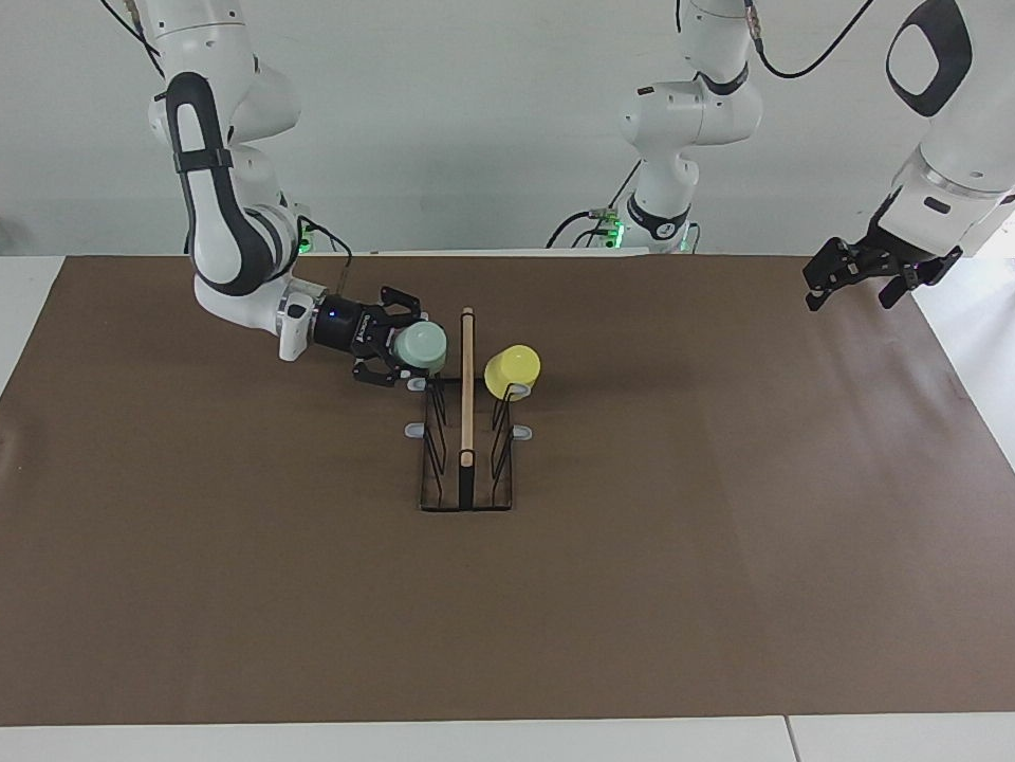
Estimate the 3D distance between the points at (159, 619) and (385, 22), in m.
1.326
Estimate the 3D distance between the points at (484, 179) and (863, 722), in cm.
152.3
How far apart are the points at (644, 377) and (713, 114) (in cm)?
46.9
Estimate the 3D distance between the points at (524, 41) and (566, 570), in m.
1.254
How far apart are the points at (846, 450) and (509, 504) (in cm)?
54.0
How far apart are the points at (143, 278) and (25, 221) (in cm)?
103.7
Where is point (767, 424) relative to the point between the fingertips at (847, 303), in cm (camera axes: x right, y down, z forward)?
2.1, 16.2, 25.0
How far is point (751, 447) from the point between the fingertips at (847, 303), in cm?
30.2
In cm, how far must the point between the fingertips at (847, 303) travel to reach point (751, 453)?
30.2
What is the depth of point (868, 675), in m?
0.819
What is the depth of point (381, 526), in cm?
92.4
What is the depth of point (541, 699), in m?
0.795
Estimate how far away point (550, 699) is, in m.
0.795
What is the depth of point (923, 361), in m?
1.118
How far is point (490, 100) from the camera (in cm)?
167.4
